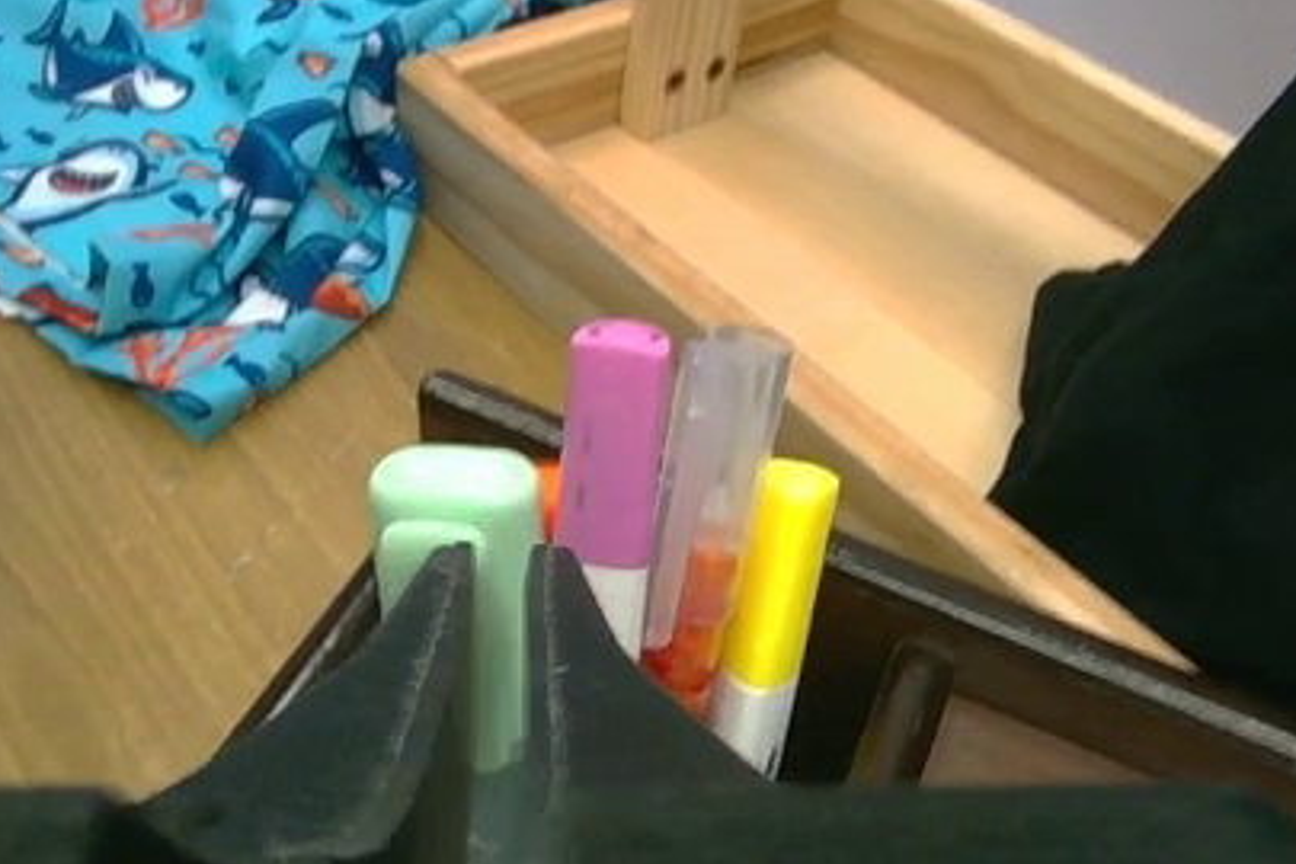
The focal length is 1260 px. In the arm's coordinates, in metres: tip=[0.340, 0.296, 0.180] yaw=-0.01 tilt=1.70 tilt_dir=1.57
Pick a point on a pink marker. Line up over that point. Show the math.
Pink marker: pixel (619, 424)
Going straight down, the gripper lands at: (499, 600)
Error right in the picture ≈ 0.014 m
Error up in the picture ≈ 0.014 m
Picture right, in the arm's axes = (cos(yaw), sin(yaw)) = (cos(-0.01), sin(-0.01)) = (1.000, -0.010)
Picture up, in the arm's axes = (-sin(yaw), cos(yaw)) = (0.010, 1.000)
Move = error right * picture right + error up * picture up = 0.014 * (1.000, -0.010) + 0.014 * (0.010, 1.000) = (0.014, 0.014) m
Goal = tip + move = (0.340, 0.296) + (0.014, 0.014) = (0.354, 0.310) m
Length of the move = sqrt(0.014^2 + 0.014^2) = 0.01980 m
Lined up before moving (within 0.02 m)? 0.01980 < 0.02, so yes
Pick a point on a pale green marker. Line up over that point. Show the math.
Pale green marker: pixel (452, 497)
Going straight down, the gripper lands at: (499, 600)
Error right in the picture ≈ -0.006 m
Error up in the picture ≈ 0.013 m
Picture right, in the arm's axes = (cos(yaw), sin(yaw)) = (cos(-0.01), sin(-0.01)) = (1.000, -0.010)
Picture up, in the arm's axes = (-sin(yaw), cos(yaw)) = (0.010, 1.000)
Move = error right * picture right + error up * picture up = -0.006 * (1.000, -0.010) + 0.013 * (0.010, 1.000) = (-0.006, 0.013) m
Goal = tip + move = (0.340, 0.296) + (-0.006, 0.013) = (0.334, 0.309) m
Length of the move = sqrt((-0.006)^2 + 0.013^2) = 0.014 m
Lined up before moving (within 0.02 m)? 0.014 < 0.02, so yes
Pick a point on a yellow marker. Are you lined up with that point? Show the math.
Yellow marker: pixel (785, 548)
Going straight down, the gripper lands at: (499, 600)
Error right in the picture ≈ 0.039 m
Error up in the picture ≈ 0.014 m
Picture right, in the arm's axes = (cos(yaw), sin(yaw)) = (cos(-0.01), sin(-0.01)) = (1.000, -0.010)
Picture up, in the arm's axes = (-sin(yaw), cos(yaw)) = (0.010, 1.000)
Move = error right * picture right + error up * picture up = 0.039 * (1.000, -0.010) + 0.014 * (0.010, 1.000) = (0.039, 0.014) m
Goal = tip + move = (0.340, 0.296) + (0.039, 0.014) = (0.379, 0.310) m
Length of the move = sqrt(0.039^2 + 0.014^2) = 0.041 m
Lined up (within 0.02 m)? 0.041 >= 0.02, so no
